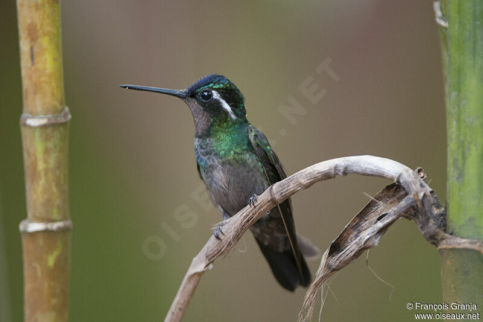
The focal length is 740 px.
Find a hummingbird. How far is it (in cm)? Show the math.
Pixel: (242, 171)
Edge pixels: (195, 83), (303, 286)
Size in the image = sqrt((303 - 195)^2 + (286 - 83)^2) = 230 px
Real size ≈ 7.8 cm
Distance = focal length * real size / size in the image = 740 * 7.8 / 230 = 25.1 cm
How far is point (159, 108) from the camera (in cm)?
33.3
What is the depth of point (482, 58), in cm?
14.8
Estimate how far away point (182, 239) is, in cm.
33.3
